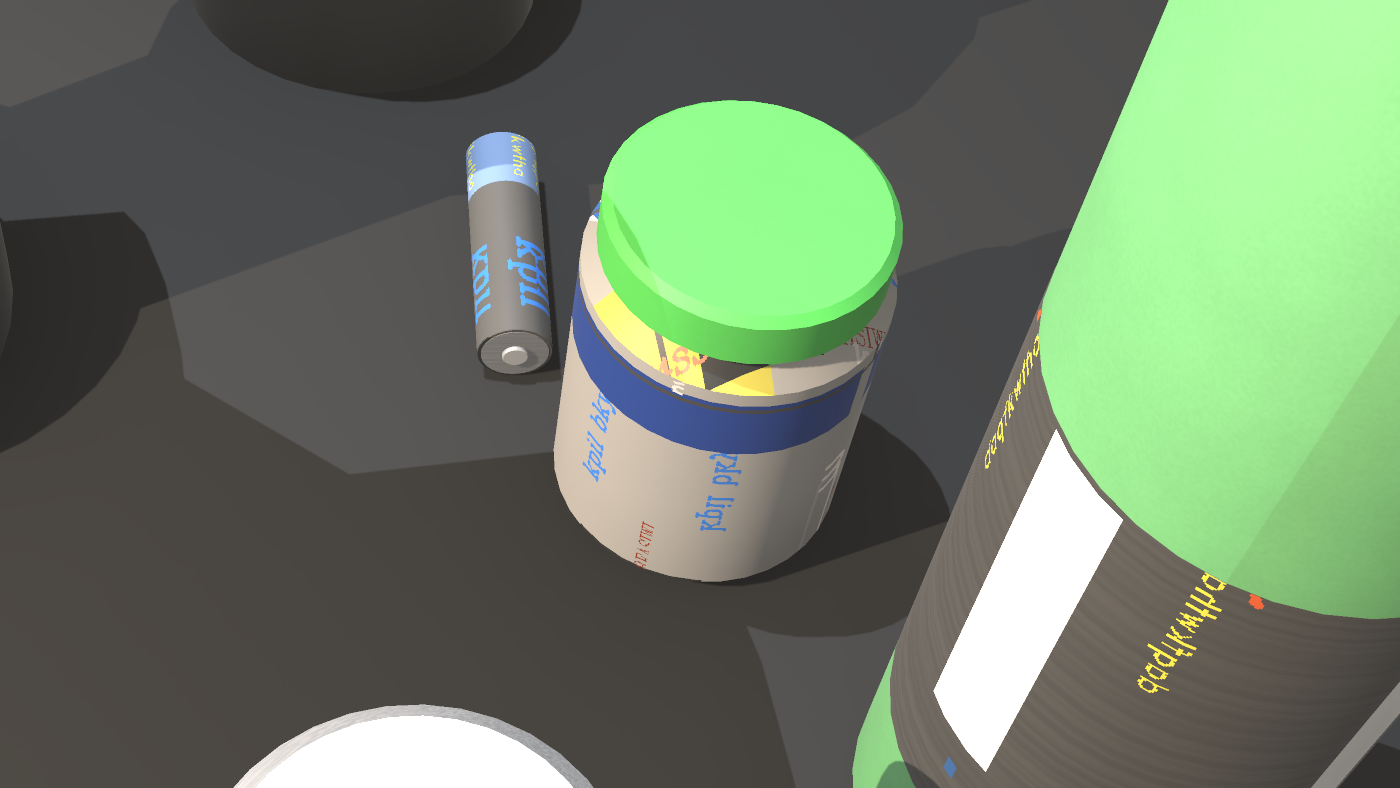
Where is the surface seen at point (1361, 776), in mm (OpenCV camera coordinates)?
(151, 87, 471)

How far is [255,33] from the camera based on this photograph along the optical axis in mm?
547

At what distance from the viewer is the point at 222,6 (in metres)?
0.549

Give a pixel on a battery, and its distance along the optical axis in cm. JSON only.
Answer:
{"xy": [508, 255], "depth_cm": 50.5}

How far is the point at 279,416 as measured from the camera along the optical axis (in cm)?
49.0

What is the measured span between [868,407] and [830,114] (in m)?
0.101

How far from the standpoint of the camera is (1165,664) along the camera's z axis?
328 millimetres

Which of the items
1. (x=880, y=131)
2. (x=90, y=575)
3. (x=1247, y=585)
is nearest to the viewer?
(x=1247, y=585)

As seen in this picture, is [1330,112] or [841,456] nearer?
[1330,112]

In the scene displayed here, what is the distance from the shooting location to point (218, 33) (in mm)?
559

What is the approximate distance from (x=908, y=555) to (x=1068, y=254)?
7.10 inches

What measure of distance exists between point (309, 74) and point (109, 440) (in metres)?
0.124

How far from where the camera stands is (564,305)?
52.2 centimetres

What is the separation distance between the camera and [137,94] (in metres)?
0.545

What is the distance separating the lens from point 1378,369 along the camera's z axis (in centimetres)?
26.5

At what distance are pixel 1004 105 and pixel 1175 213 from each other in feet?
1.033

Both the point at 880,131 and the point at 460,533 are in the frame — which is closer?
the point at 460,533

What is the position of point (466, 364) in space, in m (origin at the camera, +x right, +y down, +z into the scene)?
(-0.057, -0.007, 0.507)
